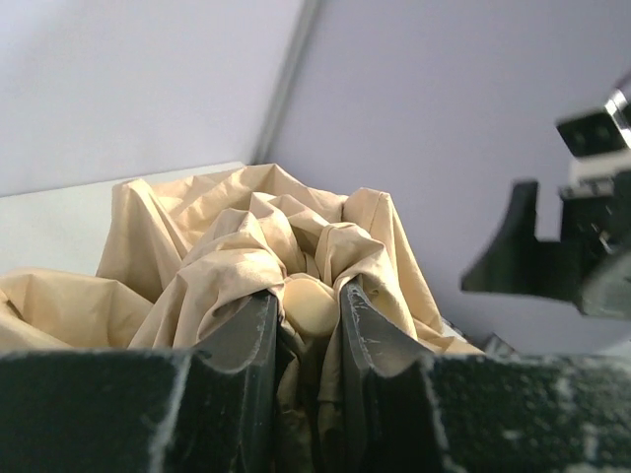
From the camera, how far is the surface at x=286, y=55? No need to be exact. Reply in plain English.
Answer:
933 mm, roughly.
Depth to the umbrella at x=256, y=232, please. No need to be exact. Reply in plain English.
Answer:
Looks like 140 mm.
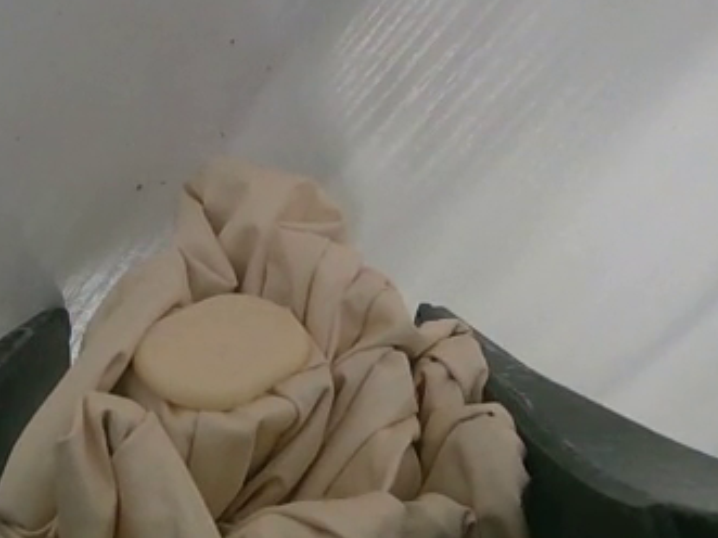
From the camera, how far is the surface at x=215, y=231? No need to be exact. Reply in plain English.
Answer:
116 mm, roughly.
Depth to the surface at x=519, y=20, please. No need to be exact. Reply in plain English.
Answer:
Looks like 135 mm.
